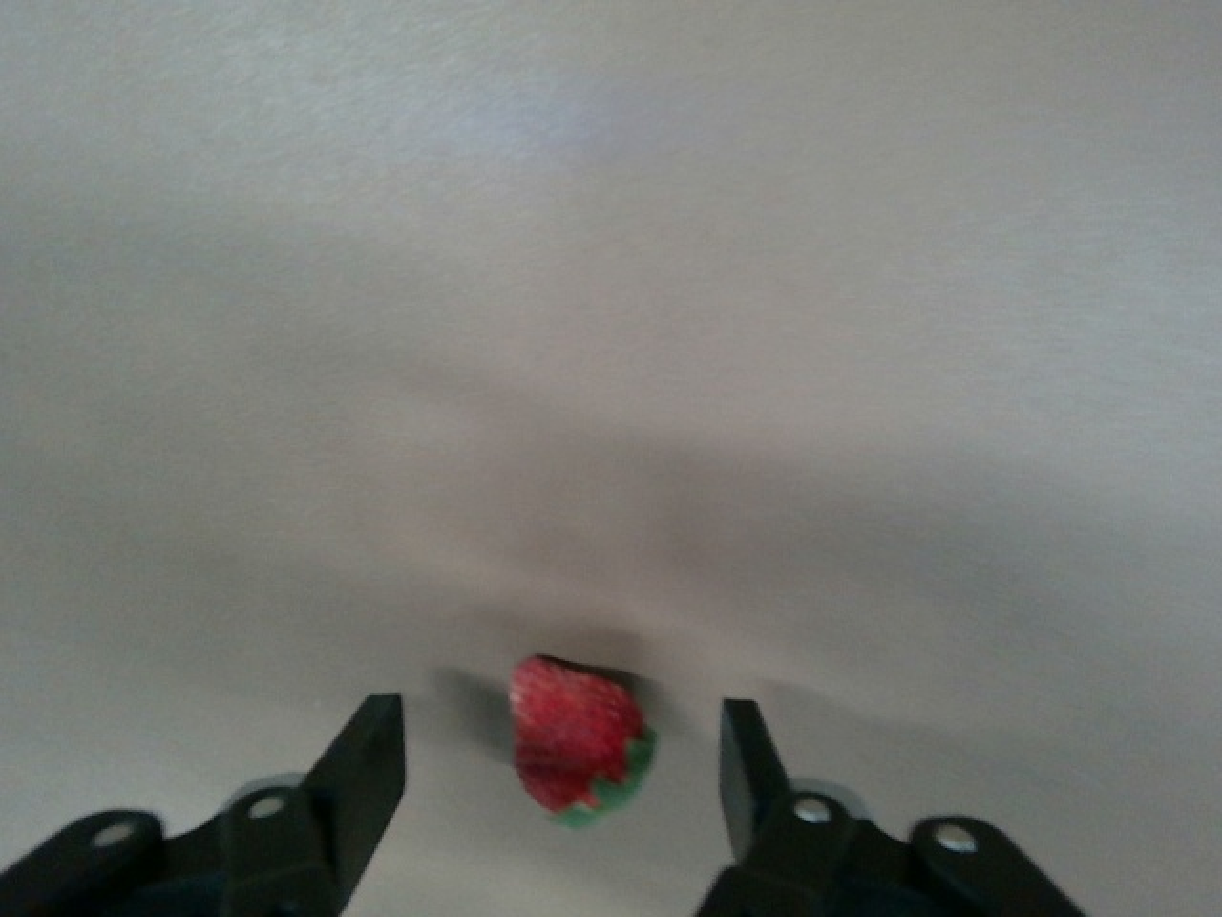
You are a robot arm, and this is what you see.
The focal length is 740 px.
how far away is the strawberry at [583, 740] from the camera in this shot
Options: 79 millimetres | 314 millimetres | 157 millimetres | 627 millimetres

157 millimetres

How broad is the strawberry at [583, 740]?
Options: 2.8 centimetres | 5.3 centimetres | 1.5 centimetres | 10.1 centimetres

2.8 centimetres

